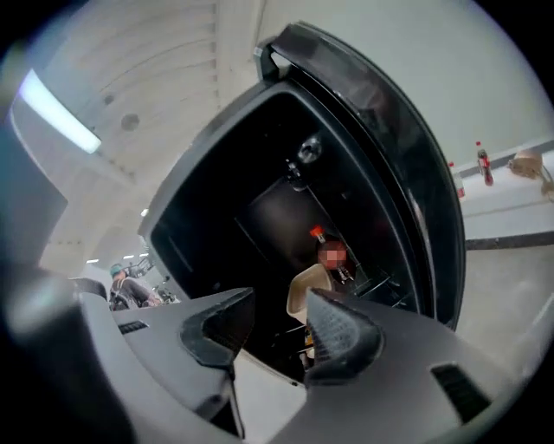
Please identify which of the point at (337, 181) and the point at (224, 129) is nearest the camera.

The point at (224, 129) is closest.

Give me the range from the camera to the point at (302, 201). (Unit: cm) No need to be exact.

About 46 cm from the camera.

How much distance lies between the small red cap located at (318, 233) and the point at (306, 192), point to point (cm)? No need to be exact. It may not be in the frame, in which case answer "missing".

~20 cm

